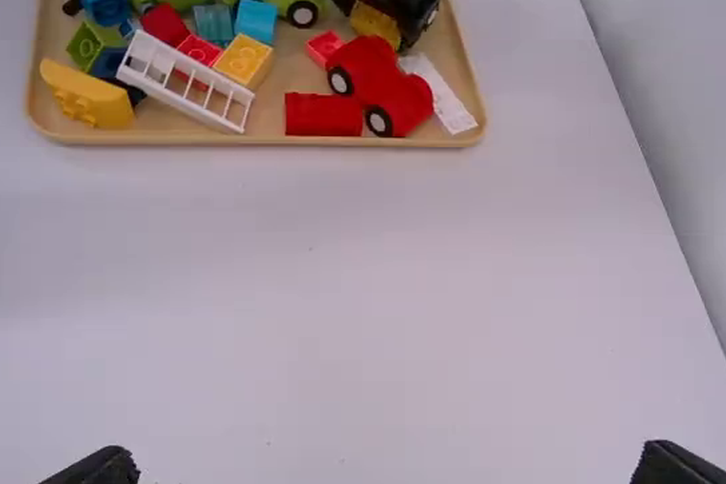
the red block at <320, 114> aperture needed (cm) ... 3.4
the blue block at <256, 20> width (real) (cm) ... 3.4
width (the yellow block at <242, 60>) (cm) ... 3.6
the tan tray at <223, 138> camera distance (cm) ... 41.4
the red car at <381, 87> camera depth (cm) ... 44.8
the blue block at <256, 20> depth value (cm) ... 45.1
